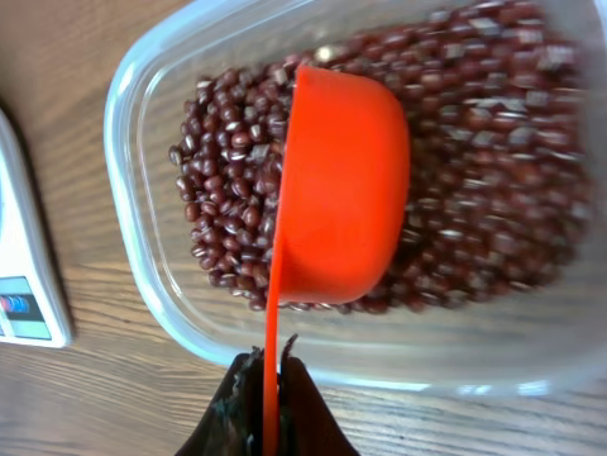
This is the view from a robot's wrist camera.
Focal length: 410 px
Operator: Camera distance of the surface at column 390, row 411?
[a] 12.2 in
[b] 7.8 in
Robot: b
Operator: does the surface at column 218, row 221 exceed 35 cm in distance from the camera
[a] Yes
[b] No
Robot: b
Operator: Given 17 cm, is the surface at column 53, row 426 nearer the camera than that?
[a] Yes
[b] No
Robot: b
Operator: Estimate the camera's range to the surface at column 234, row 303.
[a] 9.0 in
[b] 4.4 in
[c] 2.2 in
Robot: a
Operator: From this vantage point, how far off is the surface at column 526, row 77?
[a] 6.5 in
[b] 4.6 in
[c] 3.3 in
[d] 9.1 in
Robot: b
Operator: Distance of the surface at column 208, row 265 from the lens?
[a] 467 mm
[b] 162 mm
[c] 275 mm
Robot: b
